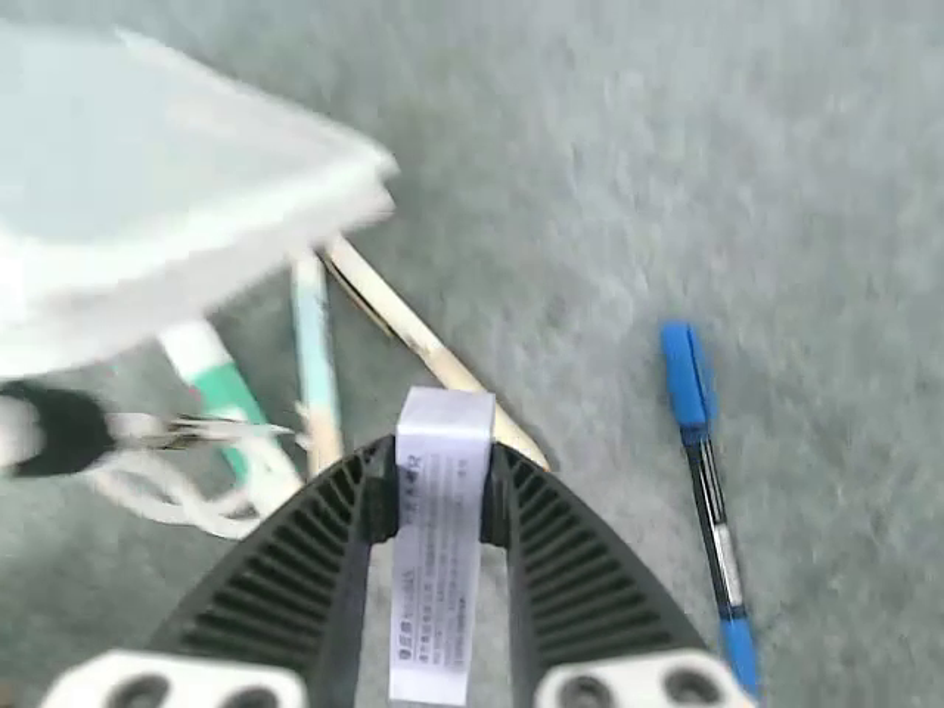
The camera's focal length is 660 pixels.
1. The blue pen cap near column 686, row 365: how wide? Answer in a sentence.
It's about 18 mm across.
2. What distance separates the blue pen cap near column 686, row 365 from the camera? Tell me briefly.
Around 271 mm.
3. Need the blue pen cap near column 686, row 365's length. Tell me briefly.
Approximately 44 mm.
